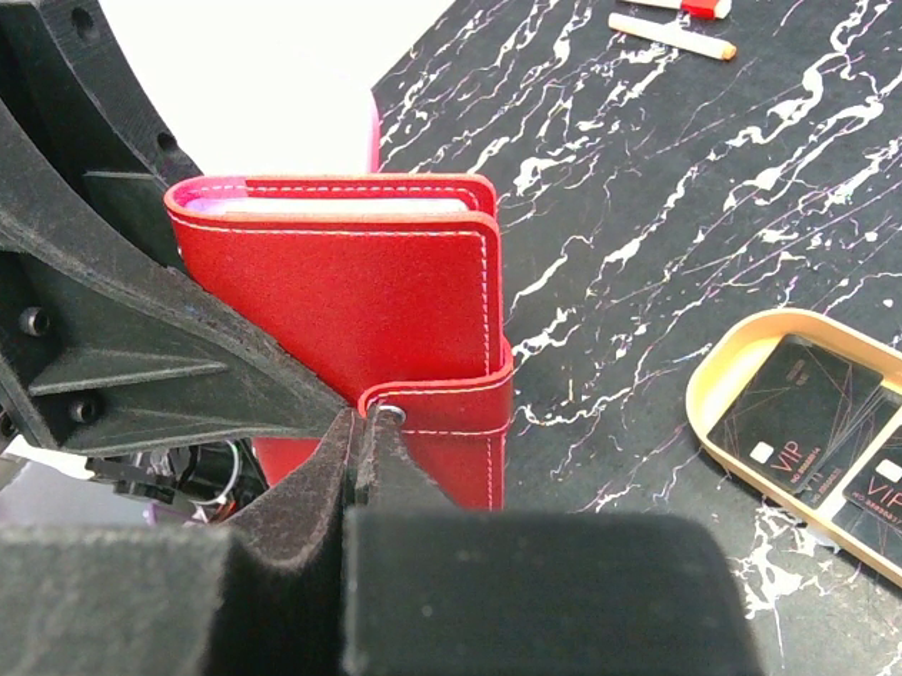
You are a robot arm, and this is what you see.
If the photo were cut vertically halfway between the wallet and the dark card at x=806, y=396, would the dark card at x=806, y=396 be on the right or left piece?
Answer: right
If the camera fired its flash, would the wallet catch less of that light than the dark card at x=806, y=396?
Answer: no
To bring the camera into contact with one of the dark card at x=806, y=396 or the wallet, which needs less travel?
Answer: the wallet
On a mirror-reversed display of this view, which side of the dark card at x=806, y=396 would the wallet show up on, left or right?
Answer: right
